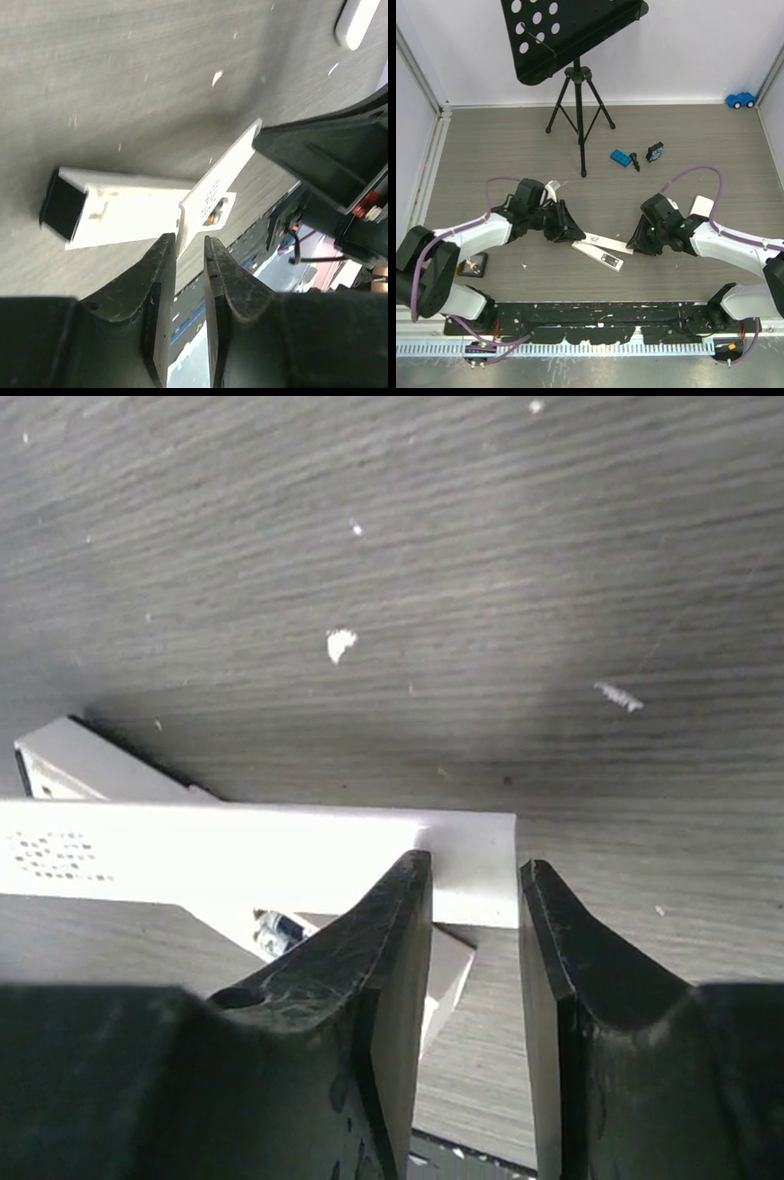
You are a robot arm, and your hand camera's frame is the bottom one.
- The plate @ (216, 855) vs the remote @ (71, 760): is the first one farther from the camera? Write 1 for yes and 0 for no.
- 0
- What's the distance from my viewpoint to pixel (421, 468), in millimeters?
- 128 millimeters from the camera.
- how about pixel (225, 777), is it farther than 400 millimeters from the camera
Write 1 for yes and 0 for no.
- 0
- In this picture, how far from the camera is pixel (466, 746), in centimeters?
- Roughly 15.6 centimeters from the viewpoint.
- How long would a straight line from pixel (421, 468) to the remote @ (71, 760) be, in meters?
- 0.147 meters or so.
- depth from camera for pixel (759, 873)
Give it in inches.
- Approximately 5.1 inches.
